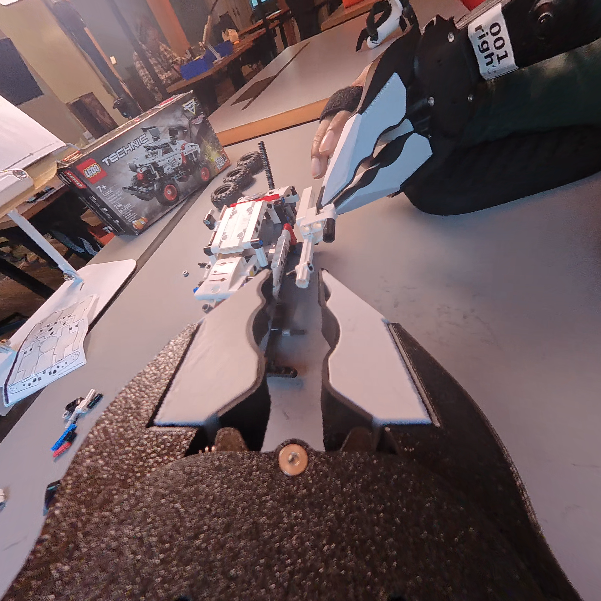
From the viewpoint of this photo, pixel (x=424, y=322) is 0.204 m away.
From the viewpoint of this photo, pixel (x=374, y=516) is 0.045 m away.
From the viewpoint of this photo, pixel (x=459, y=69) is 0.188 m away.
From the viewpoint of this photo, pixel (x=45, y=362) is 0.313 m away.
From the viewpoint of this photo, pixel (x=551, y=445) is 0.138 m away.
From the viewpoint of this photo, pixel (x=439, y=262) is 0.235 m away.
